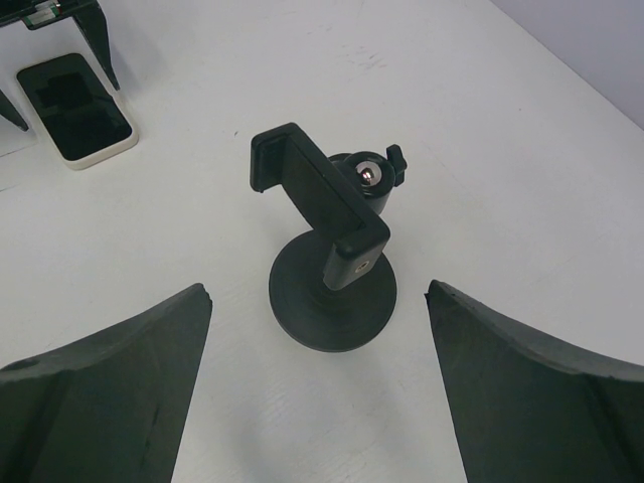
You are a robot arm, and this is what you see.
Measured from the fingertips, the phone stand at <332, 282> is 2.2 centimeters away.
